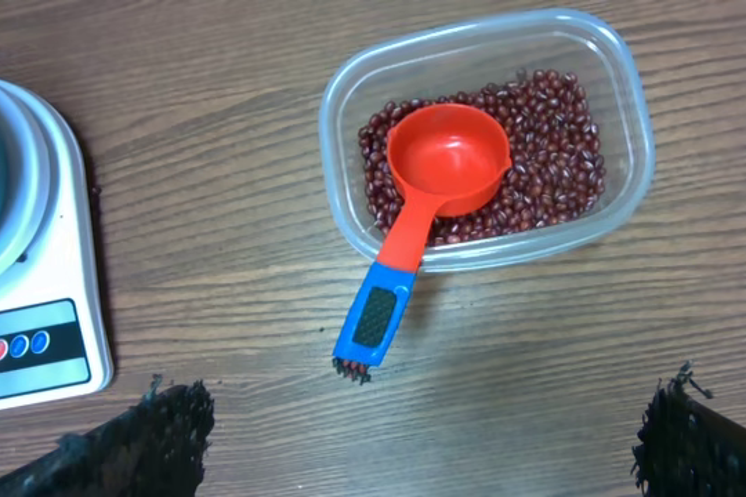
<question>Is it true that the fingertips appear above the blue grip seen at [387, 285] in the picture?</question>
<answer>No.</answer>
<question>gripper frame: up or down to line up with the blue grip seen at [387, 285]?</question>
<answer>In the gripper's own frame, the vertical direction toward the blue grip seen at [387, 285] is down.</answer>
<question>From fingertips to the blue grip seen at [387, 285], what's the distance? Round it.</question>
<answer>My estimate: 11 centimetres.</answer>
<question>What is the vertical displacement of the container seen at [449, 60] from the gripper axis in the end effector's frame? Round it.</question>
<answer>Around 6 centimetres up, I think.</answer>
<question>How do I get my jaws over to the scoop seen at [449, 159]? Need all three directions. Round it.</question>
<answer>Estimate: 1 centimetre to the right, 1 centimetre up and 19 centimetres forward.</answer>
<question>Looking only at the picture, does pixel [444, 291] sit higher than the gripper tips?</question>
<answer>Yes.</answer>
